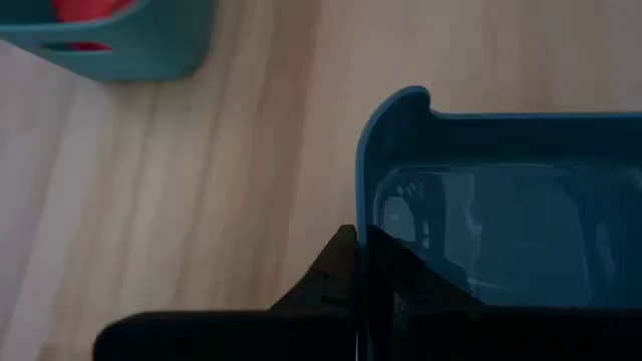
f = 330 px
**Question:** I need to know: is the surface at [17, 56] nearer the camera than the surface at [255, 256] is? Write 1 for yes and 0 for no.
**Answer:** 0

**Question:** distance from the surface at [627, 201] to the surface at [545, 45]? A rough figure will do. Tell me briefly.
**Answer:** They're about 8 centimeters apart.

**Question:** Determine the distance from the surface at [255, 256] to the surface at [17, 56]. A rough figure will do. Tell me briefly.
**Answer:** Looks like 20 centimeters.

